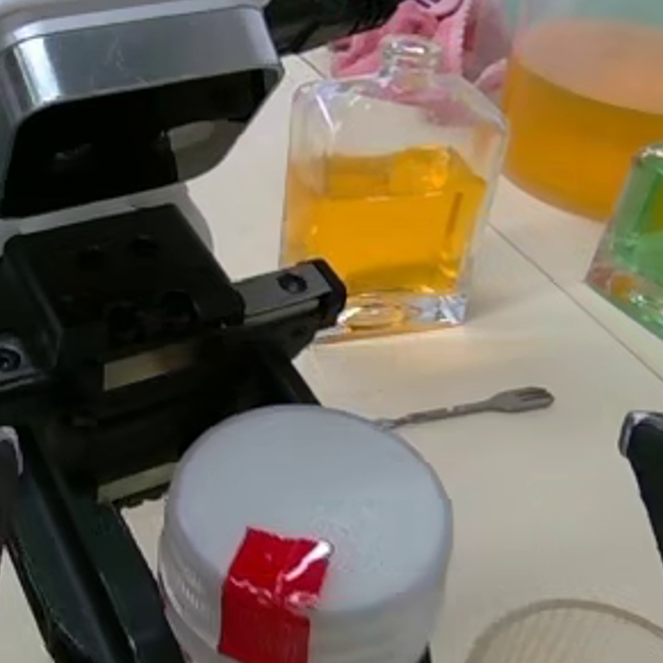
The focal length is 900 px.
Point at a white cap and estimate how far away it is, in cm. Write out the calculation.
Location: (290, 470)
Endpoints: (164, 531), (443, 587)
Size in the image = sqrt((443 - 164)**2 + (587 - 531)**2) = 285 px
True size ~ 3.7 cm
Depth = focal length * true size / size in the image = 900 * 3.7 / 285 = 11.7 cm
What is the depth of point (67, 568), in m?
0.139
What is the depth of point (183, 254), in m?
0.175
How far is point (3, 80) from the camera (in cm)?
12.0
